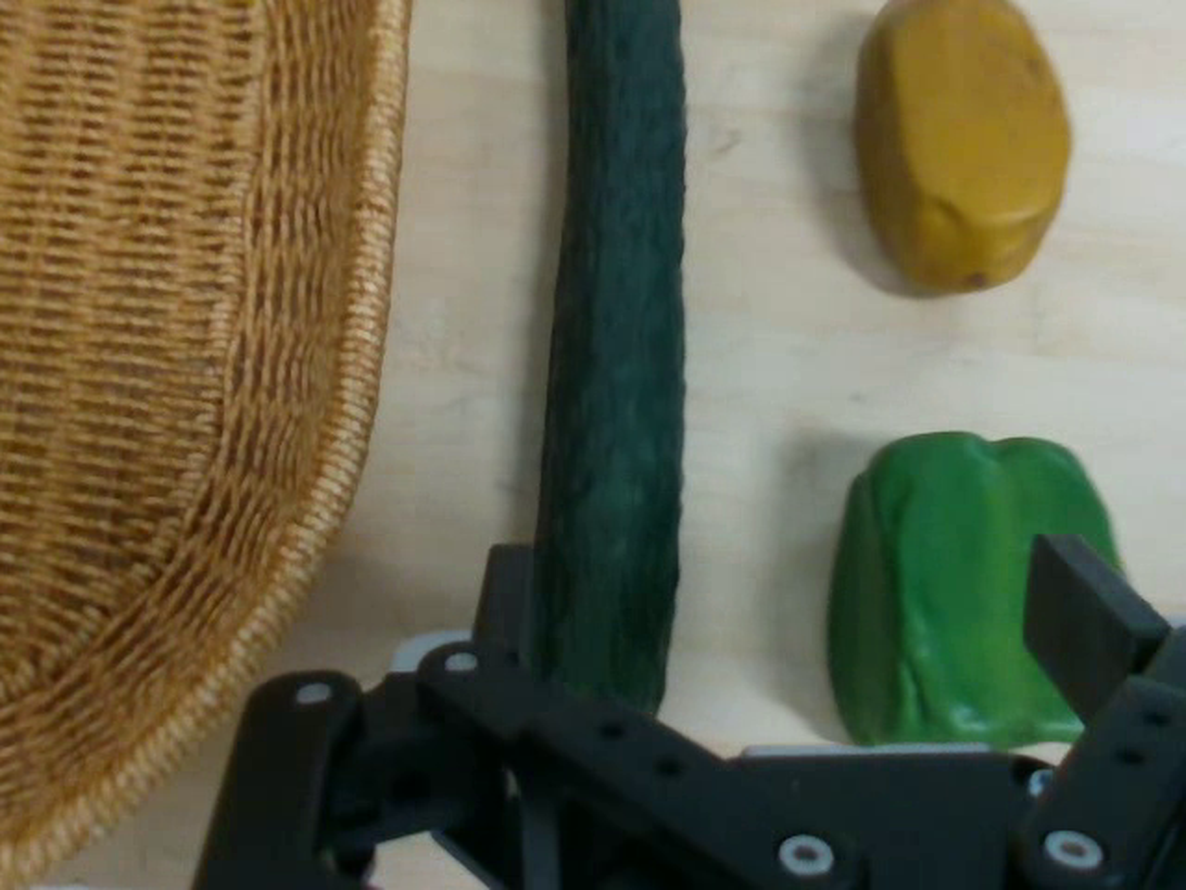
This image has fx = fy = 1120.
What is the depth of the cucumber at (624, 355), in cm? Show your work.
Physical span ≈ 3.4 cm
Opposite edges: (551, 352), (684, 358)
Span in pixels = √((684 - 551)² + (358 - 352)²) = 133 px
Depth = focal length · physical span / span in pixels = 1120 · 3.4 / 133 = 28.6 cm
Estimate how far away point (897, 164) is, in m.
0.30
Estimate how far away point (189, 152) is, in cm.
31.5
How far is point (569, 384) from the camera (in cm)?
28.0
